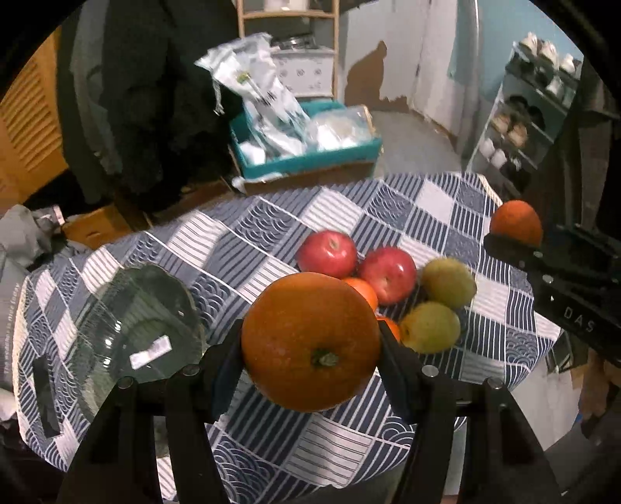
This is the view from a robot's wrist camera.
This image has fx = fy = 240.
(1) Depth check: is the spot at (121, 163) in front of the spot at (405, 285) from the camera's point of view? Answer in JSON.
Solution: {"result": false}
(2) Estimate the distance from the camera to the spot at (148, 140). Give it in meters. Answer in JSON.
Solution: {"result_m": 0.405}
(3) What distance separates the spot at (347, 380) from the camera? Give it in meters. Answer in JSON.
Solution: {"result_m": 0.082}
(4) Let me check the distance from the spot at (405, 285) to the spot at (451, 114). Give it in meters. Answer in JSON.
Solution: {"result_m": 1.725}
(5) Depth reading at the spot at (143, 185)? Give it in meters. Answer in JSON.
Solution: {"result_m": 0.460}
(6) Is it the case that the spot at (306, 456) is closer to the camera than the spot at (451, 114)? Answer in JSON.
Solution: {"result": true}
